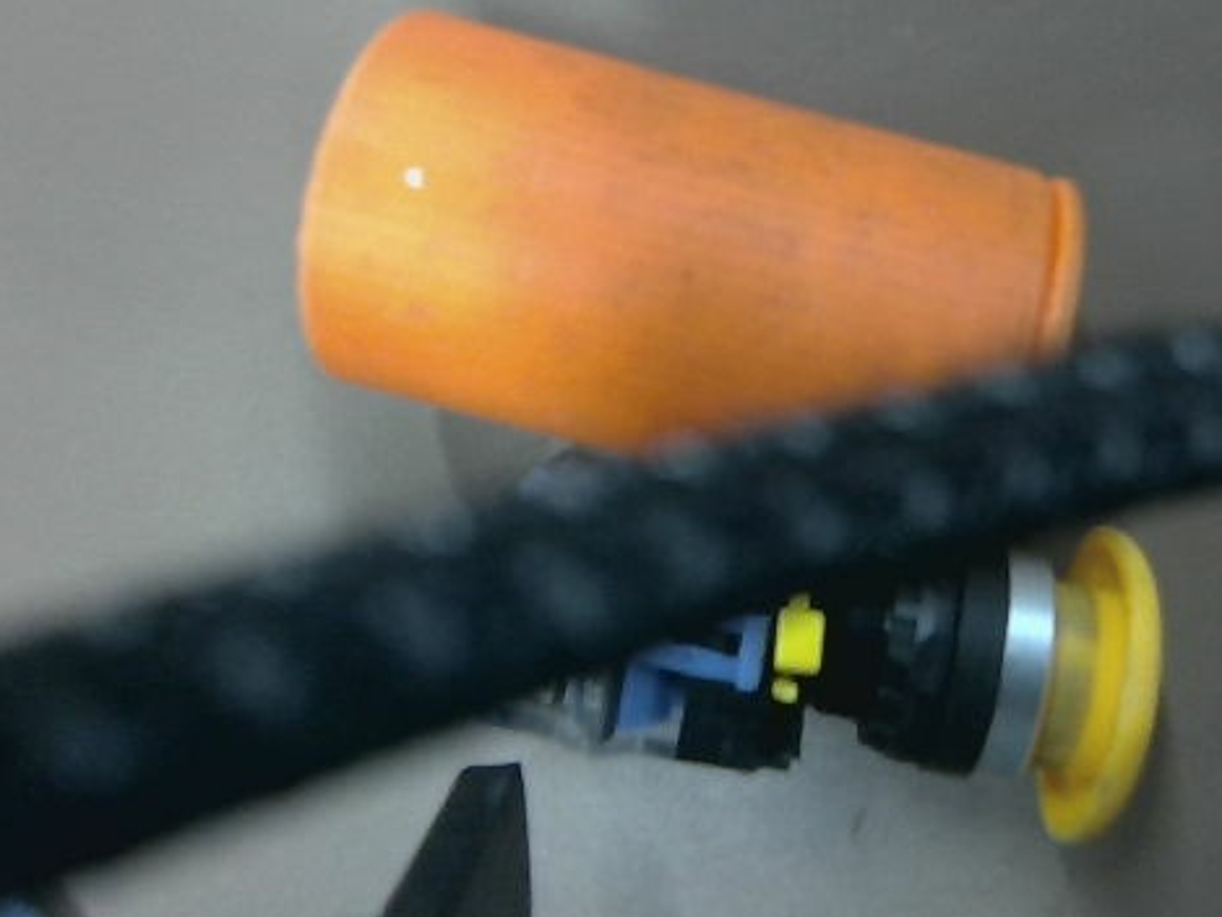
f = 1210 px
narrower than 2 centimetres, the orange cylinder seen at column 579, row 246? no
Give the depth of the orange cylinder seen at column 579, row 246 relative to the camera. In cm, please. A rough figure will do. Roughly 13 centimetres.
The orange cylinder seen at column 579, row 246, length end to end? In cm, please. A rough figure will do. Around 7 centimetres long.
